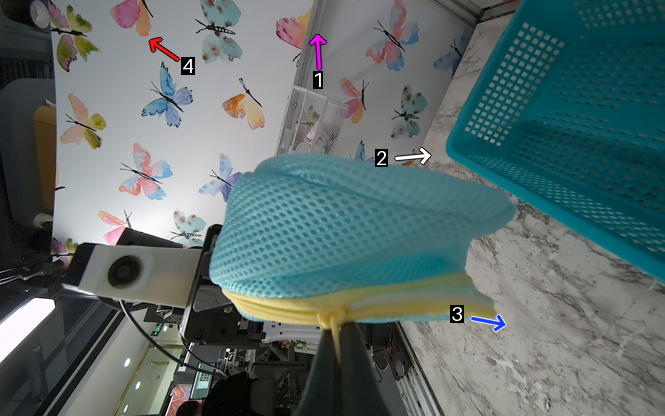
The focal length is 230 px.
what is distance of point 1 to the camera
581 millimeters
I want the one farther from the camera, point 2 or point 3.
point 2
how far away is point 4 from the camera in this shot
553 millimeters
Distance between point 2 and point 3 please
414 millimeters
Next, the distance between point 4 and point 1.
396 millimeters
